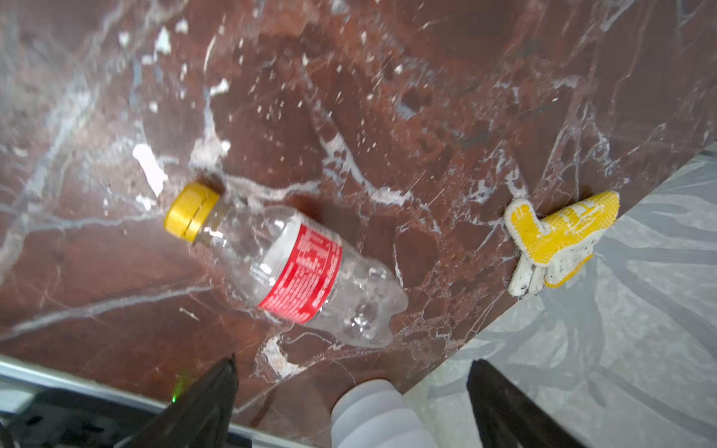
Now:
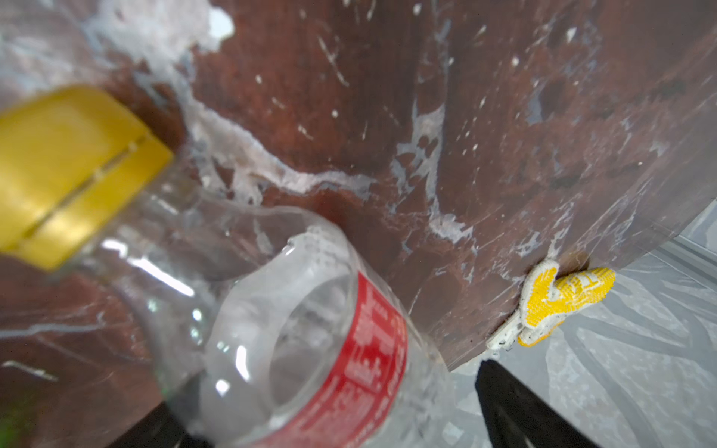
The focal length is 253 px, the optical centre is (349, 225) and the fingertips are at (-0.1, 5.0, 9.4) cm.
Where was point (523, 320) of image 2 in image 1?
[530, 259]
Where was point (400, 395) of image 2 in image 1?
[338, 278]
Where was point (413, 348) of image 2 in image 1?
[348, 259]
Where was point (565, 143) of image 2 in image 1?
[451, 117]
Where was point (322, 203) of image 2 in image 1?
[295, 201]
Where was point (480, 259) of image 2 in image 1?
[435, 212]
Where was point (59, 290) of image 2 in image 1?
[193, 268]
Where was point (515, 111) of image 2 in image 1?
[389, 117]
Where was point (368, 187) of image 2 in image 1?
[316, 186]
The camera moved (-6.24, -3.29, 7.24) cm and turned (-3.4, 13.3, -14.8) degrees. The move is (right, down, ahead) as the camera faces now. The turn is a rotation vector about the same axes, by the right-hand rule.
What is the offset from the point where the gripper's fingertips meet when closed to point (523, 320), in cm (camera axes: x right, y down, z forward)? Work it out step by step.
Same point in image 1: (530, 259)
Lens distortion: small
Without the rotation = (530, 259) rotated by (3.4, -13.3, 14.8) degrees = (441, 273)
Disparity in x = 441 - 523 = -82 px
Pixels from centre = 441 - 349 = 92 px
Depth = (focal length × move right - pixels from centre × move ahead) / disparity = (253 × (-6.24) - 92 × 7.24) / (-82) = (-1578.72 - 666.08) / (-82) = -2244.8 / (-82) = 27.4 cm
Right of the camera ≈ 19.0 cm
Down from the camera ≈ 9.6 cm
From the fingertips = (right, down, depth) - fingertips = (19.0, 9.6, 27.4) - (-0.1, 5.0, 9.4) = (19.1, 4.6, 18.0) cm
Is that point where the fingertips would close? no
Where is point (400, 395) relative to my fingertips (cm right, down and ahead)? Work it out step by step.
Same point in image 1: (338, 278)
Lens distortion: small
Without the rotation = (338, 278) rotated by (3.4, -13.3, 14.8) degrees = (267, 252)
Disparity in y = 252 - 395 = -143 px
Pixels from centre = 252 - 225 = 27 px
Depth = (focal length × move down - pixels from centre × move ahead) / disparity = (253 × (-3.29) - 27 × 7.24) / (-143) = (-832.37 - 195.48) / (-143) = -1027.85 / (-143) = 7.2 cm
Right of the camera ≈ 1.5 cm
Down from the camera ≈ 4.5 cm
From the fingertips = (right, down, depth) - fingertips = (1.5, 4.5, 7.2) - (-0.1, 5.0, 9.4) = (1.6, -0.5, -2.2) cm
Is that point where the fingertips would close? maybe
